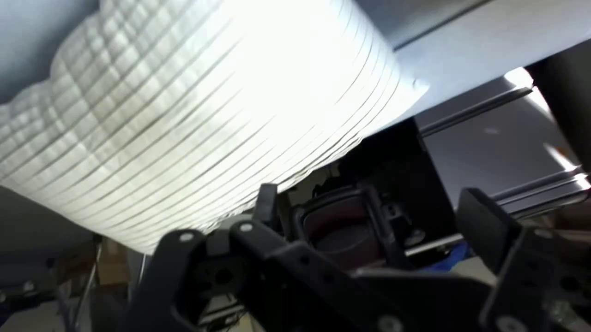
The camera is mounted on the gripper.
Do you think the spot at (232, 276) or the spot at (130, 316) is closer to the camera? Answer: The spot at (130, 316).
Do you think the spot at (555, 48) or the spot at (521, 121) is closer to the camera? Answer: The spot at (555, 48).
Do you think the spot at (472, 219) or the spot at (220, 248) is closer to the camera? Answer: The spot at (220, 248).
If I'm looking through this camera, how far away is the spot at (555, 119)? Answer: 41.7 inches.
